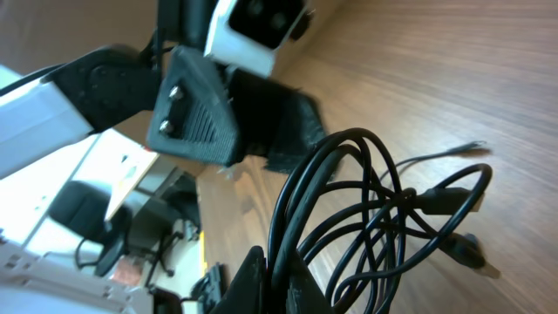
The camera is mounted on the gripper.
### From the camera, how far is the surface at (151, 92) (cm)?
It's roughly 23.8cm from the lens.

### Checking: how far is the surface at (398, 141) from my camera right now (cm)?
Around 42.2cm.

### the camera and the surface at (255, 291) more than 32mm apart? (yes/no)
Yes

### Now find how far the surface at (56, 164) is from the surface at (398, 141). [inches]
About 114.5in.

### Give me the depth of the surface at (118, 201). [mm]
Somewhere near 2077mm.

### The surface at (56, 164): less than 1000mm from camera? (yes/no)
No

